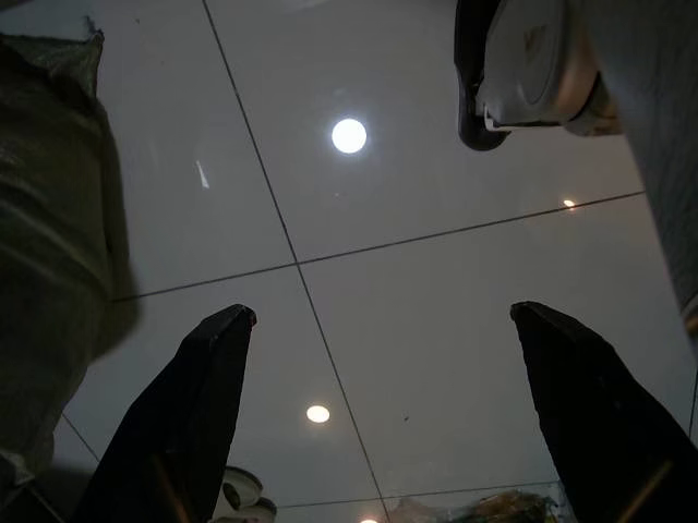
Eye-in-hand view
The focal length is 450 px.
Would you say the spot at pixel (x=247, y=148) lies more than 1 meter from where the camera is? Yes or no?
no
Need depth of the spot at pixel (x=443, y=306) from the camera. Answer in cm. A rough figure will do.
The camera is 71 centimeters from the spot at pixel (x=443, y=306).
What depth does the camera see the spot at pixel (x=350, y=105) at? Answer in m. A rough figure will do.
0.58 meters from the camera.
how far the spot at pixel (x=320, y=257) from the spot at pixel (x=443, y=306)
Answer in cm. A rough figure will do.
Somewhere around 21 centimeters.
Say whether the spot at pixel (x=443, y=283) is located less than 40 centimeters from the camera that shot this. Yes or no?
no
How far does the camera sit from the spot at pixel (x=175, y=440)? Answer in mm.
66 millimeters.
